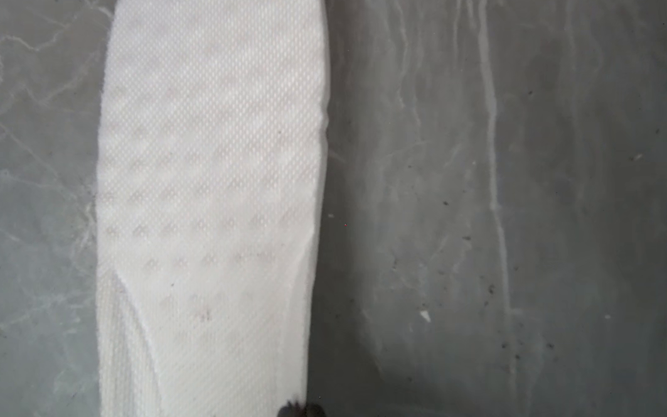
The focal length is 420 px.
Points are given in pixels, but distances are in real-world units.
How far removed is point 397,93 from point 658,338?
92 millimetres

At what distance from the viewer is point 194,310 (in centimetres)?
11.7

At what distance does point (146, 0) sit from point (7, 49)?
0.052 meters

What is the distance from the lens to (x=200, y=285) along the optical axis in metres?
0.117

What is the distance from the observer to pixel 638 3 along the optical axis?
0.125 metres

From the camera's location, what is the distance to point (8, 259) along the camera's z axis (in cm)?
12.3

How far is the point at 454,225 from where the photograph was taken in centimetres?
12.2

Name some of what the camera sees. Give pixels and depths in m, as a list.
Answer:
- textured white foot-shaped insole (214, 114): 0.115 m

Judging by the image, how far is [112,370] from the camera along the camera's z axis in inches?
4.65

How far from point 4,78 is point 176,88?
63 millimetres

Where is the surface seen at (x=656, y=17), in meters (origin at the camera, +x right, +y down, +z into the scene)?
(0.091, -0.050, 0.125)

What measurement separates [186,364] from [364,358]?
0.049 m

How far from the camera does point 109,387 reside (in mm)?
118

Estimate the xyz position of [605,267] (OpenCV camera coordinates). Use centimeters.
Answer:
(7.3, 1.4, 12.1)

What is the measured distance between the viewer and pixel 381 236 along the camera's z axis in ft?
0.402
